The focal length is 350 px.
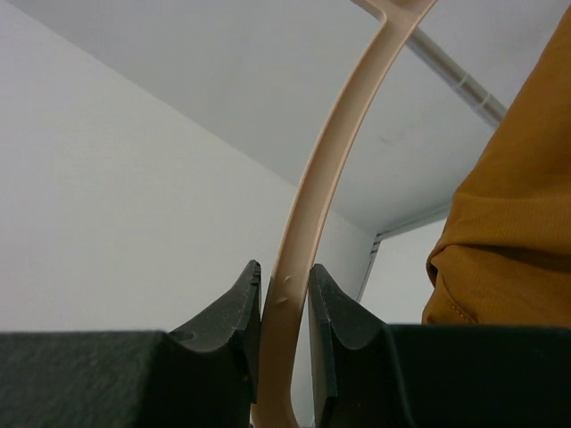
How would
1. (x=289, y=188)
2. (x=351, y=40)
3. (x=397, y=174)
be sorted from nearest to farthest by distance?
1. (x=351, y=40)
2. (x=397, y=174)
3. (x=289, y=188)

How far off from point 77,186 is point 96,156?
8.6 cm

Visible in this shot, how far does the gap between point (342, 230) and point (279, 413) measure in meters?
0.95

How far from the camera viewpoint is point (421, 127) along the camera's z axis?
0.68 metres

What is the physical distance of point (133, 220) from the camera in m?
0.83

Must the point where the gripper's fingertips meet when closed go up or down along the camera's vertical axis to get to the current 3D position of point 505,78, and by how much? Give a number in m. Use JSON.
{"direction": "up", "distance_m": 0.237}

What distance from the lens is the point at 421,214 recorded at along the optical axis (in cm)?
87.5

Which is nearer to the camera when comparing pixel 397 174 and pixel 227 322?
pixel 227 322

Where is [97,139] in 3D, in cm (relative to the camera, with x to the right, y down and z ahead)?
(-45.7, -18.6, 84.0)

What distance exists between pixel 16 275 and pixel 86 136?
342 millimetres

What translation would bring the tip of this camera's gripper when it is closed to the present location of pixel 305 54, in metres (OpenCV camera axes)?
(0.036, -0.320, 0.490)

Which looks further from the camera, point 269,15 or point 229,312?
point 269,15

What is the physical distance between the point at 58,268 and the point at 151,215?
0.732 feet

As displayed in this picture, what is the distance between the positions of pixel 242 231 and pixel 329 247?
268 millimetres

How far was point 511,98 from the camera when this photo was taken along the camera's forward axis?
21.90 inches

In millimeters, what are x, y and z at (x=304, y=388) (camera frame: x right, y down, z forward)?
(46, 458, 928)

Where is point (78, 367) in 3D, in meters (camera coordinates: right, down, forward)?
(-0.019, 0.014, 0.032)

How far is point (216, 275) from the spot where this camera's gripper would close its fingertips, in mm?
761

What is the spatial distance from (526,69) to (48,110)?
0.96 metres

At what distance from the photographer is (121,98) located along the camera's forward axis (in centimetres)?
88.5

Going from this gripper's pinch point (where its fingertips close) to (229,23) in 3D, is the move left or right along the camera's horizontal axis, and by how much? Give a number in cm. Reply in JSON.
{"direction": "left", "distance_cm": 10.6}

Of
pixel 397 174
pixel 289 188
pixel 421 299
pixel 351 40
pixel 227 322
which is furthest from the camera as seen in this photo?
pixel 289 188

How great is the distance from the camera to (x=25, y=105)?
79.5cm

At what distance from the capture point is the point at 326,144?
0.13m

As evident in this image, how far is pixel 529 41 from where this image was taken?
48.0cm

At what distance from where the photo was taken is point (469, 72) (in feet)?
1.81

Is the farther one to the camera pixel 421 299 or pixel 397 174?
pixel 397 174
